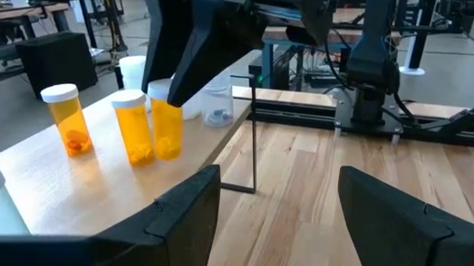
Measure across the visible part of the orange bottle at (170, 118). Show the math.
Real size ~ 2.4 cm
Opposite edges: (152, 121), (181, 117)
Size in the image = sqrt((181 - 152)**2 + (121 - 117)**2) = 29 px
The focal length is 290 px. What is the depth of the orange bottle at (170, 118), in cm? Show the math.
Distance from the camera = focal length * real size / size in the image = 290 * 2.4 / 29 = 24.0 cm
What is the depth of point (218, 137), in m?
0.294
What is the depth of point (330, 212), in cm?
39.8
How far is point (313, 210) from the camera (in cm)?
40.2
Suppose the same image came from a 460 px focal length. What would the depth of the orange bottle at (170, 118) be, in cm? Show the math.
Distance from the camera = focal length * real size / size in the image = 460 * 2.4 / 29 = 38.1 cm
